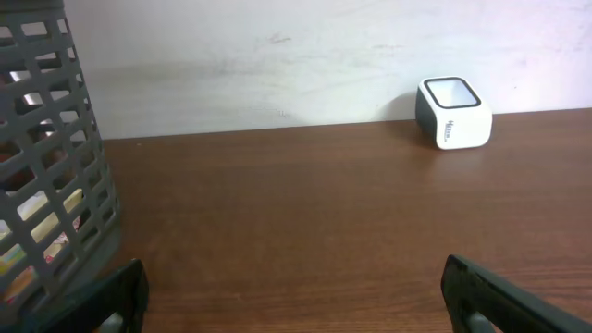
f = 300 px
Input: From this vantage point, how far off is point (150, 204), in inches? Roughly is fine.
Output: Estimated at 17 inches.
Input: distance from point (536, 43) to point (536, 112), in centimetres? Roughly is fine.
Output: Around 14 centimetres.
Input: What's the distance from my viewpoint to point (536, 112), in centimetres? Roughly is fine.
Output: About 61 centimetres from the camera.
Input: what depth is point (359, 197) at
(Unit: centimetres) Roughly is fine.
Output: Close to 41 centimetres.
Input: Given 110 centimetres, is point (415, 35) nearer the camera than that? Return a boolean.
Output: true
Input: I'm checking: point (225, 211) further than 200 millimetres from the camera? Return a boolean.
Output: true
